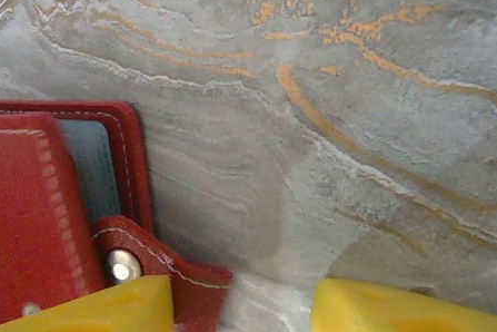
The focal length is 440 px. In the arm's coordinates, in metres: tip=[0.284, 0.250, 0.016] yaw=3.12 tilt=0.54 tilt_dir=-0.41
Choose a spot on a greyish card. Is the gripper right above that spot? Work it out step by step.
Greyish card: pixel (97, 167)
Where the gripper would land: (264, 280)
Gap right in the image ≈ -0.038 m
Gap up in the image ≈ 0.025 m
Image right, in the arm's axes = (cos(yaw), sin(yaw)) = (cos(3.12), sin(3.12)) = (-1.000, 0.022)
Image up, in the arm's axes = (-sin(yaw), cos(yaw)) = (-0.022, -1.000)
Move = gap right * image right + gap up * image up = -0.038 * (-1.000, 0.022) + 0.025 * (-0.022, -1.000) = (0.037, -0.026) m
New position = tip + move = (0.284, 0.250) + (0.037, -0.026) = (0.321, 0.224) m
Length of the move = sqrt(0.037^2 + (-0.026)^2) = 0.045 m
Lined up (within 0.02 m)? 0.045 >= 0.02, so no
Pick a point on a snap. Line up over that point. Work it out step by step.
Snap: pixel (121, 265)
Where the gripper would land: (264, 280)
Gap right in the image ≈ -0.029 m
Gap up in the image ≈ 0.003 m
Image right, in the arm's axes = (cos(yaw), sin(yaw)) = (cos(3.12), sin(3.12)) = (-1.000, 0.022)
Image up, in the arm's axes = (-sin(yaw), cos(yaw)) = (-0.022, -1.000)
Move = gap right * image right + gap up * image up = -0.029 * (-1.000, 0.022) + 0.003 * (-0.022, -1.000) = (0.029, -0.004) m
New position = tip + move = (0.284, 0.250) + (0.029, -0.004) = (0.313, 0.246) m
Length of the move = sqrt(0.029^2 + (-0.004)^2) = 0.029 m
Lined up to begin with (within 0.02 m)? 0.029 >= 0.02, so no
